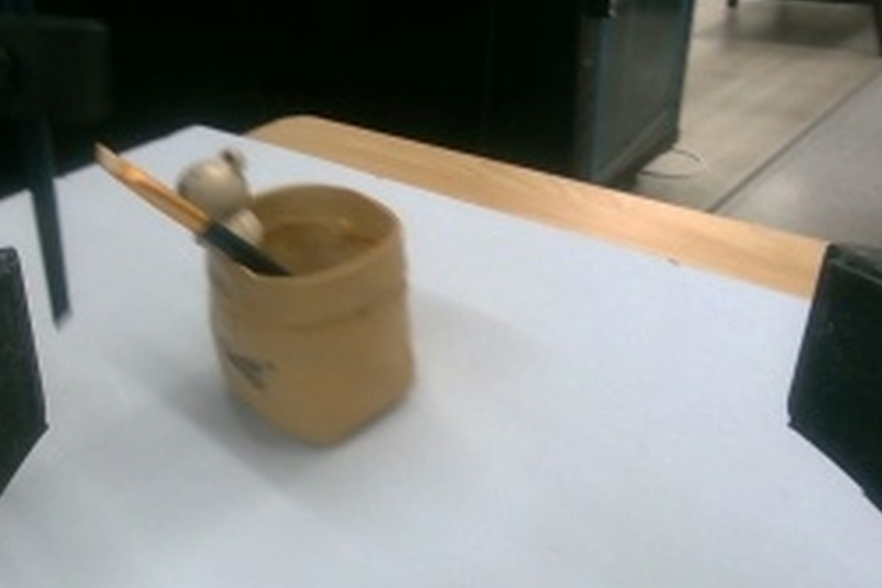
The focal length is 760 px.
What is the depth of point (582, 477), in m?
0.269
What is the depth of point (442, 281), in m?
0.388
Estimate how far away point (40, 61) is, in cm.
18.4
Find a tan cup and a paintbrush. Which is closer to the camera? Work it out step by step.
Tan cup: at (313, 330), depth ≈ 26.2 cm
Paintbrush: at (134, 180), depth ≈ 23.2 cm
Compare the depths: 23.2 < 26.2
Closer: paintbrush
